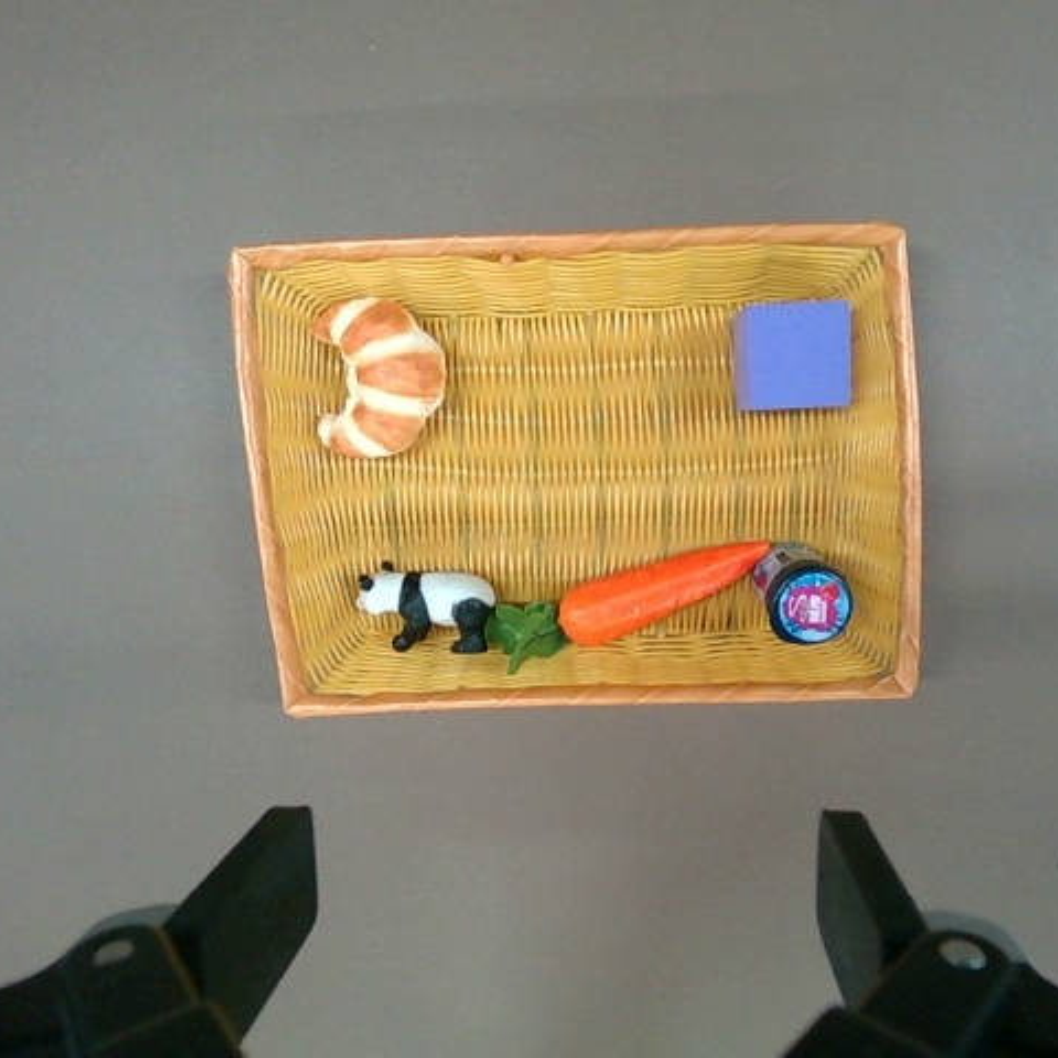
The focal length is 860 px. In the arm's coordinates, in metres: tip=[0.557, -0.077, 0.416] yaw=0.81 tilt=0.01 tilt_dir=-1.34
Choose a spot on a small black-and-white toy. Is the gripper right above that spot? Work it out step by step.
Small black-and-white toy: at (459, 600)
Spot straight below the gripper: (609, 572)
Error right in the picture ≈ -0.097 m
Error up in the picture ≈ -0.015 m
Picture right, in the arm's axes = (cos(yaw), sin(yaw)) = (cos(0.81), sin(0.81)) = (0.689, 0.724)
Picture up, in the arm's axes = (-sin(yaw), cos(yaw)) = (-0.724, 0.689)
Move = error right × picture right + error up × picture up = -0.097 × (0.689, 0.724) + (-0.015) × (-0.724, 0.689) = (-0.056, -0.081) m
Target = tip + move = (0.557, -0.077) + (-0.056, -0.081) = (0.501, -0.158) m
Length of the move = √((-0.056)² + (-0.081)²) = 0.098 m
Lined up (within 0.02 m)? 0.098 ≥ 0.02, so no
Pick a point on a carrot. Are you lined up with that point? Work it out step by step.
Carrot: at (616, 605)
Spot straight below the gripper: (609, 572)
Error right in the picture ≈ 0.004 m
Error up in the picture ≈ -0.019 m
Picture right, in the arm's axes = (cos(yaw), sin(yaw)) = (cos(0.81), sin(0.81)) = (0.689, 0.724)
Picture up, in the arm's axes = (-sin(yaw), cos(yaw)) = (-0.724, 0.689)
Move = error right × picture right + error up × picture up = 0.004 × (0.689, 0.724) + (-0.019) × (-0.724, 0.689) = (0.017, -0.010) m
Target = tip + move = (0.557, -0.077) + (0.017, -0.010) = (0.574, -0.087) m
Length of the move = √(0.017² + (-0.010)²) = 0.01972 m
Lined up (within 0.02 m)? 0.01972 < 0.02, so yes
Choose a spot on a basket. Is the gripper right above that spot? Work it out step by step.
Basket: at (591, 450)
Spot straight below the gripper: (609, 572)
Error right in the picture ≈ -0.010 m
Error up in the picture ≈ 0.080 m
Picture right, in the arm's axes = (cos(yaw), sin(yaw)) = (cos(0.81), sin(0.81)) = (0.689, 0.724)
Picture up, in the arm's axes = (-sin(yaw), cos(yaw)) = (-0.724, 0.689)
Move = error right × picture right + error up × picture up = -0.010 × (0.689, 0.724) + 0.080 × (-0.724, 0.689) = (-0.065, 0.048) m
Target = tip + move = (0.557, -0.077) + (-0.065, 0.048) = (0.492, -0.029) m
Length of the move = √((-0.065)² + 0.048²) = 0.081 m
Lined up (within 0.02 m)? 0.081 ≥ 0.02, so no
